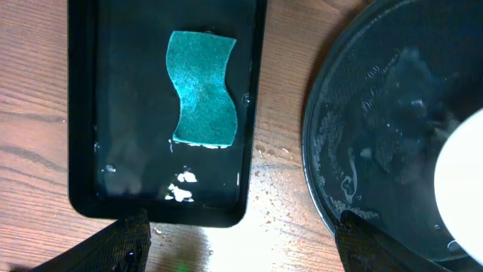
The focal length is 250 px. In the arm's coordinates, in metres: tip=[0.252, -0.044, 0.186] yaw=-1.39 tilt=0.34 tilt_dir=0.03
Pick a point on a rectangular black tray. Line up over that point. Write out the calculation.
Rectangular black tray: at (123, 97)
Spot straight below the gripper: (233, 145)
Error right in the image: about -0.125 m
Error up in the image: about 0.054 m
Image right, in the arm's axes = (cos(yaw), sin(yaw)) = (cos(-1.39), sin(-1.39)) = (0.180, -0.984)
Image up, in the arm's axes = (-sin(yaw), cos(yaw)) = (0.984, 0.180)
Move = error right * image right + error up * image up = -0.125 * (0.180, -0.984) + 0.054 * (0.984, 0.180) = (0.031, 0.133) m
Goal = tip + move = (0.252, -0.044) + (0.031, 0.133) = (0.283, 0.089) m
Distance to move = sqrt(0.031^2 + 0.133^2) = 0.137 m
Lined up before moving (within 0.02 m)? 0.137 >= 0.02, so no
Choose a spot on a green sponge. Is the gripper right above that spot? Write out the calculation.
Green sponge: at (198, 50)
Spot straight below the gripper: (233, 145)
Error right in the image: about -0.037 m
Error up in the image: about 0.100 m
Image right, in the arm's axes = (cos(yaw), sin(yaw)) = (cos(-1.39), sin(-1.39)) = (0.180, -0.984)
Image up, in the arm's axes = (-sin(yaw), cos(yaw)) = (0.984, 0.180)
Move = error right * image right + error up * image up = -0.037 * (0.180, -0.984) + 0.100 * (0.984, 0.180) = (0.092, 0.054) m
Goal = tip + move = (0.252, -0.044) + (0.092, 0.054) = (0.344, 0.010) m
Distance to move = sqrt(0.092^2 + 0.054^2) = 0.107 m
Lined up (within 0.02 m)? 0.107 >= 0.02, so no
